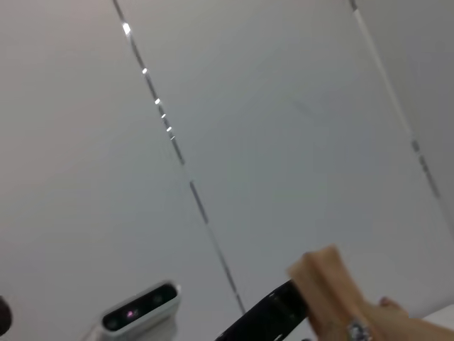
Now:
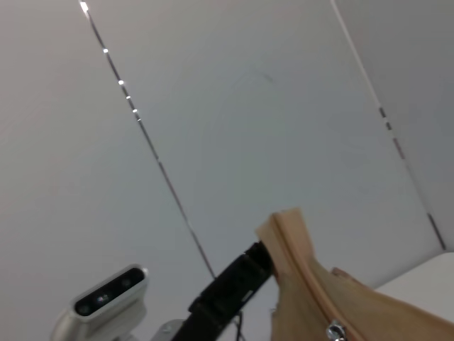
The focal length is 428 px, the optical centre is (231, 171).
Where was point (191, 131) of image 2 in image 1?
[222, 152]
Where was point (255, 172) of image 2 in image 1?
[282, 197]
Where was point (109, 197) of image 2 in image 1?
[138, 211]
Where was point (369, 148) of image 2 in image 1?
[400, 180]
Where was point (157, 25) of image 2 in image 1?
[196, 48]
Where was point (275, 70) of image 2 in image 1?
[309, 97]
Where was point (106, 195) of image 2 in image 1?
[135, 210]
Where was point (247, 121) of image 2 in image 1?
[277, 145]
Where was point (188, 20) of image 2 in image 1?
[226, 45]
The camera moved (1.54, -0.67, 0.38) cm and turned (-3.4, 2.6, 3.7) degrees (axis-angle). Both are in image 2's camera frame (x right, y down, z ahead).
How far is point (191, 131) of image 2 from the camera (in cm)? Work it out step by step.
Match in image 1: (222, 152)
Lens distortion: small
Without the rotation = (222, 152) rotated by (3.4, -2.6, -3.7) degrees = (200, 128)
Shift in x = 200 − 191 = 9 px, too small to triangulate
Depth ≈ 75.0 cm
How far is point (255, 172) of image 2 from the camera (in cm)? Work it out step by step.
Match in image 1: (282, 197)
Lens distortion: small
Without the rotation = (282, 197) rotated by (3.4, -2.6, -3.7) degrees = (263, 169)
Shift in x = 263 − 255 = 8 px, too small to triangulate
Depth ≈ 77.0 cm
